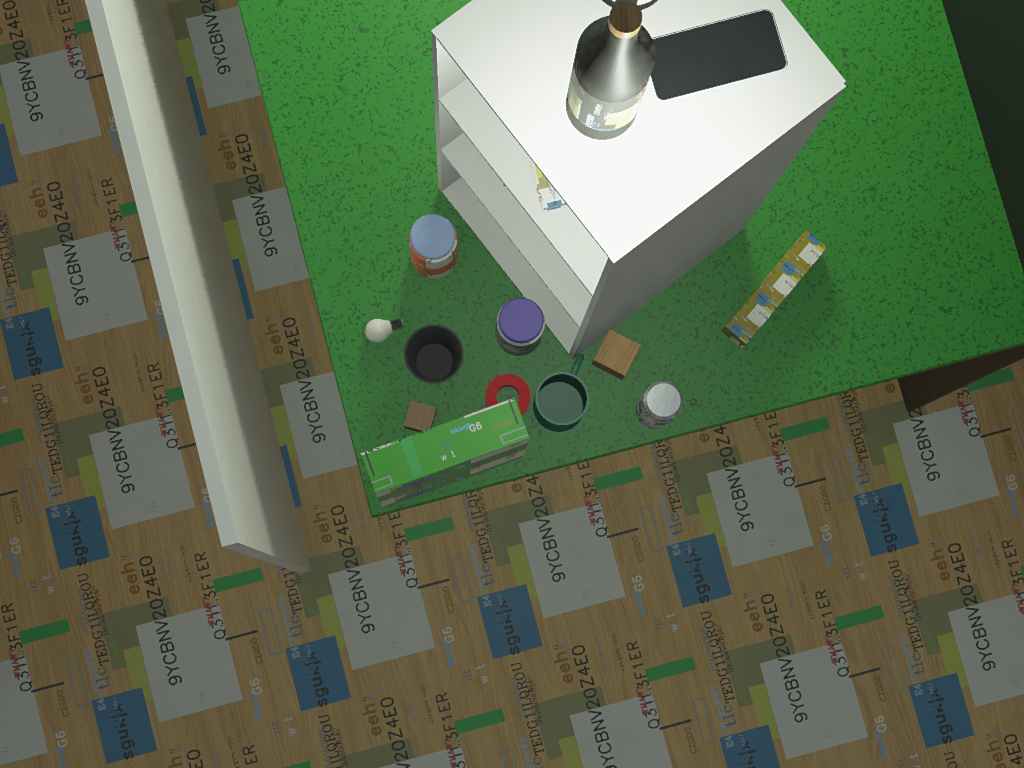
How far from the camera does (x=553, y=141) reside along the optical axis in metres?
2.067

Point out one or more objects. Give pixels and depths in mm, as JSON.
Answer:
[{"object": "mug", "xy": [561, 399], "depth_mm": 2786}, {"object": "block", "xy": [419, 417], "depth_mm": 2746}]

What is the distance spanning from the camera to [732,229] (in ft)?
8.876

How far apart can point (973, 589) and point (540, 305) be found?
1.275 meters

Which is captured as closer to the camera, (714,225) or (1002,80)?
(714,225)

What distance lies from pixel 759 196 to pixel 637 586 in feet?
4.129

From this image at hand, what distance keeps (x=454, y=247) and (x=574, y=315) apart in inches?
9.00

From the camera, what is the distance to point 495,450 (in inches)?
98.05

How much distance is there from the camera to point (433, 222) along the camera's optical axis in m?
2.665

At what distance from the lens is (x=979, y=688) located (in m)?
3.630

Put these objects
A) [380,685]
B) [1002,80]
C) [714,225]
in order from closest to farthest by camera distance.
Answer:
[714,225]
[1002,80]
[380,685]

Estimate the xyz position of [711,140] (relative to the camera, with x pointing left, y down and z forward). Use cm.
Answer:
(-20.8, -25.4, 207.2)

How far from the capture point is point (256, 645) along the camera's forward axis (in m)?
3.605

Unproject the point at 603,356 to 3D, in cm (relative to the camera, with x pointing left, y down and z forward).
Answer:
(-12.7, -3.8, 275.0)

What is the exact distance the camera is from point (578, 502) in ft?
11.981

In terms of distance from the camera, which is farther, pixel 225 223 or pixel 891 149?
pixel 225 223

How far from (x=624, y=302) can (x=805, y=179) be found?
1.433 feet

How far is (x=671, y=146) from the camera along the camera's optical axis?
6.791 feet
